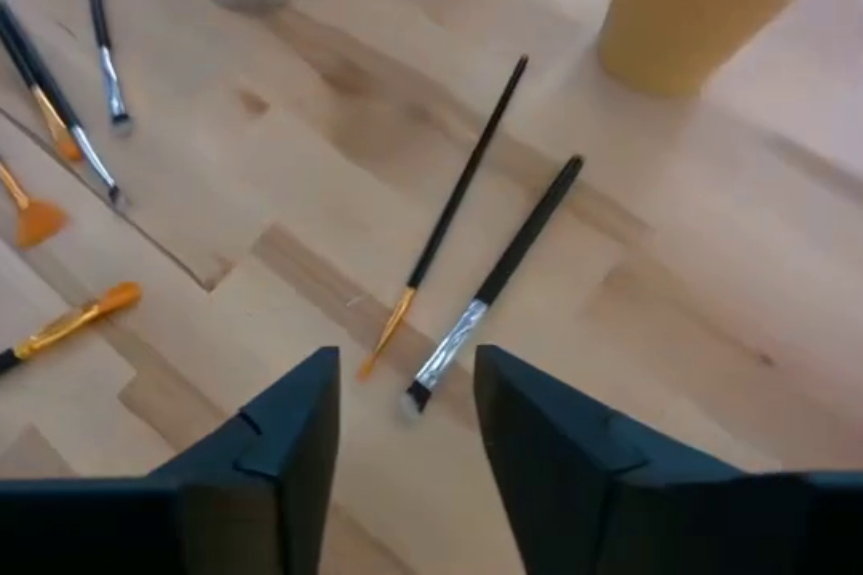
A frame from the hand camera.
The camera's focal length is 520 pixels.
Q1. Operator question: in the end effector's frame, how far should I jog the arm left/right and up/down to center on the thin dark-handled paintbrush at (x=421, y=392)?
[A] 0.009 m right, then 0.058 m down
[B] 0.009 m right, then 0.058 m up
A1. A

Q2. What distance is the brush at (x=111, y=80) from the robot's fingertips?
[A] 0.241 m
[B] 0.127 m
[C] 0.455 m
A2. A

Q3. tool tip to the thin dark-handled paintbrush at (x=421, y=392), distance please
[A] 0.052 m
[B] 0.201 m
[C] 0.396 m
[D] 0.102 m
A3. D

